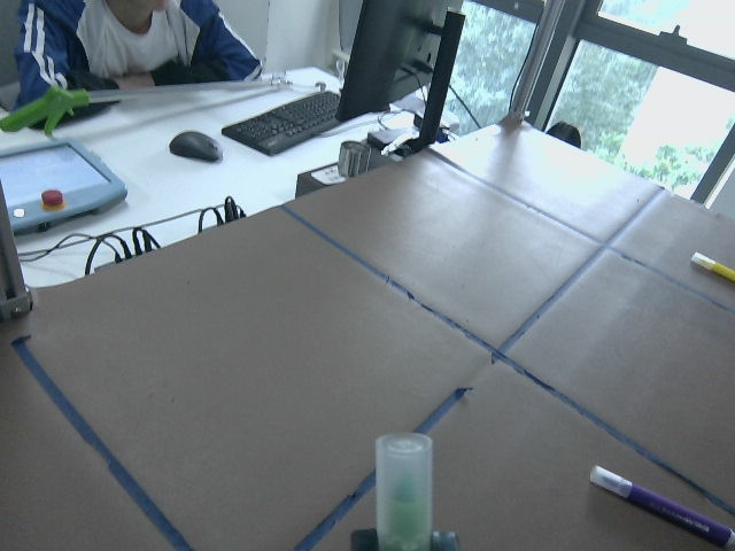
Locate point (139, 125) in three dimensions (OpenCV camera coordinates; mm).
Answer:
(-498, -334, 1164)

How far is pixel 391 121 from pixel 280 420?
109.9 cm

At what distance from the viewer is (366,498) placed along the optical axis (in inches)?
18.37

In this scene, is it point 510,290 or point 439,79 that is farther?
point 439,79

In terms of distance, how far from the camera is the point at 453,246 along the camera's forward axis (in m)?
0.830

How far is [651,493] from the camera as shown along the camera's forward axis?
0.514 m

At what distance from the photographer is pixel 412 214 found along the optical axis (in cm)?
88.8

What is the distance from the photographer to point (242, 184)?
1.050 metres

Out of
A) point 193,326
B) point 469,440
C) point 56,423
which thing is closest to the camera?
point 56,423

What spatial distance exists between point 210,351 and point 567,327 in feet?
1.514

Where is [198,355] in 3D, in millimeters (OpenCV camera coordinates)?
(-178, 80, 560)

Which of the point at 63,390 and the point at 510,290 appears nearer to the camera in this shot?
the point at 63,390

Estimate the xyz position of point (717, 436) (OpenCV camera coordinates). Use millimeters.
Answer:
(400, 181, 609)

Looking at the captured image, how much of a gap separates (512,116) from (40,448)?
1208 millimetres

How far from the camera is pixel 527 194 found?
3.380ft

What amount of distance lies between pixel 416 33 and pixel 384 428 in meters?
0.890

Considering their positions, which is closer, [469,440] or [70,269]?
[469,440]

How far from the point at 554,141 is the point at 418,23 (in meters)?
0.441

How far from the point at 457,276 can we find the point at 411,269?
0.067m

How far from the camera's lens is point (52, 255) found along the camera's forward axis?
78.5 centimetres

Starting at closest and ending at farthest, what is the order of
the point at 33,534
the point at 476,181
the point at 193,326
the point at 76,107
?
the point at 33,534 → the point at 193,326 → the point at 476,181 → the point at 76,107

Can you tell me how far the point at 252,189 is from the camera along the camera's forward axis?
1.041 metres

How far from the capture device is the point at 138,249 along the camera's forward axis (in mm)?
738
